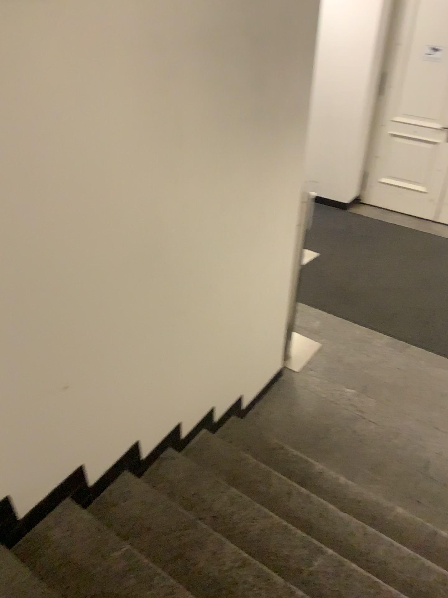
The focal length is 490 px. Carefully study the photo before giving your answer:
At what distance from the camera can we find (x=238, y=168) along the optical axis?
217 cm

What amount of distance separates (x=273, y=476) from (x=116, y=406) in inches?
39.9

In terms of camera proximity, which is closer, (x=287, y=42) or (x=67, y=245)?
(x=67, y=245)

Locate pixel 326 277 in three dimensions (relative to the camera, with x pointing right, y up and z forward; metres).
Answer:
(1.00, 0.14, 4.75)

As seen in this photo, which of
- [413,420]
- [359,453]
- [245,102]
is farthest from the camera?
[413,420]

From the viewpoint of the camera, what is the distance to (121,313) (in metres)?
1.86

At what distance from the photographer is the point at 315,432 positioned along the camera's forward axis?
3.20 m

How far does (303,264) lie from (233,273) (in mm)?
2602

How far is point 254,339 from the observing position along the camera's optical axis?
3.03 m

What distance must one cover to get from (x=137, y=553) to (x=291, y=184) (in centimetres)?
182

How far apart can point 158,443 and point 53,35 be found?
179cm

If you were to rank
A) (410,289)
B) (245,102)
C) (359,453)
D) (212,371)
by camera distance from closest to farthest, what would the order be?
(245,102)
(212,371)
(359,453)
(410,289)

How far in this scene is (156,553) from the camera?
6.26ft

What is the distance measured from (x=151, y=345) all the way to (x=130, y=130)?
916 millimetres

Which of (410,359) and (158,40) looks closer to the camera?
(158,40)

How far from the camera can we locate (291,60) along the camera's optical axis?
2184 mm

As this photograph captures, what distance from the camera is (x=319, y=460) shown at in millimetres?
2996

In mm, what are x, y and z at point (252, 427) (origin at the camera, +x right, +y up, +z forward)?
(184, -855, 3135)

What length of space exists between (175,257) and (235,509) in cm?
120

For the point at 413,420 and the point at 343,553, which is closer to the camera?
the point at 343,553

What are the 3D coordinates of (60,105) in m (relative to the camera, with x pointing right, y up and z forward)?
(-0.44, 0.51, 1.33)

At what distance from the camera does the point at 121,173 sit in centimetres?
161

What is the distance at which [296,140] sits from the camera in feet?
7.88
